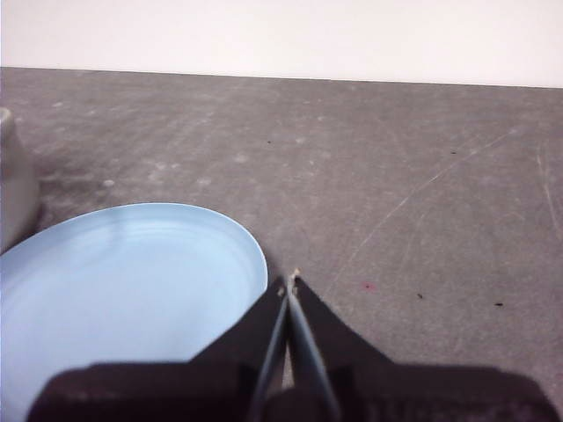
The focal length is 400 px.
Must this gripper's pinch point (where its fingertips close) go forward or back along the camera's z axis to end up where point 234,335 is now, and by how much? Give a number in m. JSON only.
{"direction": "back", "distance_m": 0.045}

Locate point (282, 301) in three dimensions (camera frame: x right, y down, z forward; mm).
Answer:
(-2, 25, 107)

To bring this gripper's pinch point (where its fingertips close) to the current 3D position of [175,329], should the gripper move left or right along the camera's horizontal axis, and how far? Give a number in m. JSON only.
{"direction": "left", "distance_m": 0.074}

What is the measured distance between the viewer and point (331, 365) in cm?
7.7

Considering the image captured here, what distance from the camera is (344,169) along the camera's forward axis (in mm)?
446

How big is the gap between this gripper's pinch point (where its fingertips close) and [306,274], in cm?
17.7

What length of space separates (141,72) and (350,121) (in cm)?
47.0

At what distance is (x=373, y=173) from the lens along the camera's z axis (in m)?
0.437

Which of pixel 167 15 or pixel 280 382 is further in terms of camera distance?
pixel 167 15

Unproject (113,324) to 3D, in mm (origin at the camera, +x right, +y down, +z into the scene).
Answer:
(-118, 77, 267)

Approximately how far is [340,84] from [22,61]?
67.1 centimetres

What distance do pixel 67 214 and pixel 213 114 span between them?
27.7cm

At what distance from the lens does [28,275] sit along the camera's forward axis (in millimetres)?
297

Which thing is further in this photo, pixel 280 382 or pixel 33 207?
pixel 33 207

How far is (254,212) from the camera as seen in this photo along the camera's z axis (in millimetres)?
380

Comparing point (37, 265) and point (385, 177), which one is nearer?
point (37, 265)

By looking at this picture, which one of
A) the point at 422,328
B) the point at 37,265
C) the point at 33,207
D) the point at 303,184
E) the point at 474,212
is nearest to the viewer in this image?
the point at 422,328

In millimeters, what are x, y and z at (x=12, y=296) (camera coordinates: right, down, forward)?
(-196, 62, 283)

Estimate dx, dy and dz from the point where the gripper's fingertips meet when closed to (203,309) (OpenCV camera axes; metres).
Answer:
(-0.059, 0.043, 0.143)

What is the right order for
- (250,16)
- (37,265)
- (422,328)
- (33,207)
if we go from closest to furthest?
(422,328), (37,265), (33,207), (250,16)

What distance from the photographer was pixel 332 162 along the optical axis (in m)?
0.461

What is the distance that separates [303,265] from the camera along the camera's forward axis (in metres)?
0.317

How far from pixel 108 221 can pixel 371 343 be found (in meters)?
0.234

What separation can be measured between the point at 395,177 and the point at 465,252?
5.08 inches

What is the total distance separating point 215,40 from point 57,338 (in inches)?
24.65

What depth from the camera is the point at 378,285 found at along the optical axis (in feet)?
0.974

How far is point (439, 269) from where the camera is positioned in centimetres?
30.8
